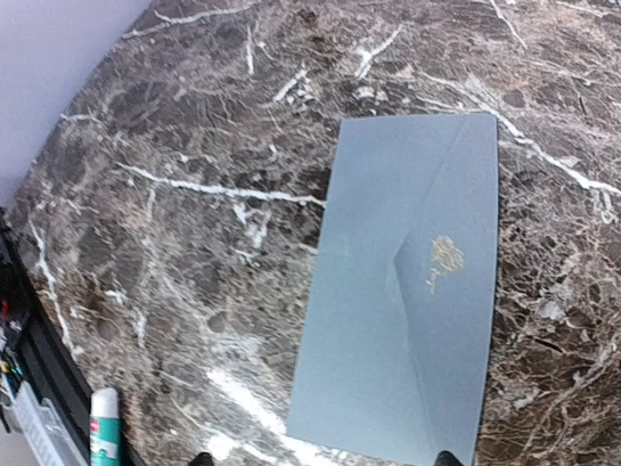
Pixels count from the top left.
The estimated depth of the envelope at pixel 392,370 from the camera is 0.209 metres.
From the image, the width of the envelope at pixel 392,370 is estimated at 0.108 metres.
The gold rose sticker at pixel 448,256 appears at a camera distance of 0.213 metres.
